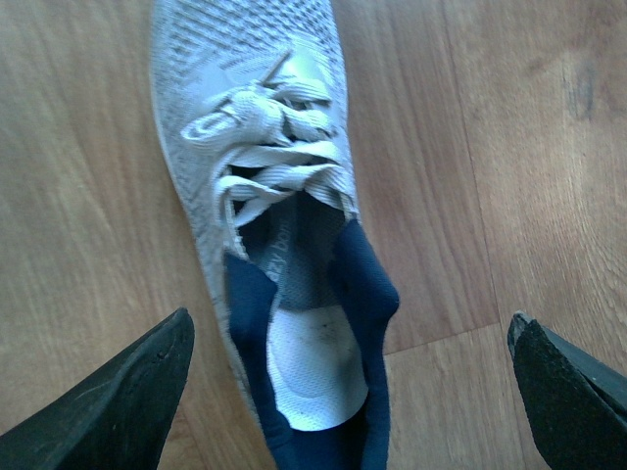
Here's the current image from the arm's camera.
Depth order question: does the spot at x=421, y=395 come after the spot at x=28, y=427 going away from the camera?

Yes

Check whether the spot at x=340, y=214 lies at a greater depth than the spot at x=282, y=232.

No

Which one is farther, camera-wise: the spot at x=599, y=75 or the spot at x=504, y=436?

The spot at x=504, y=436

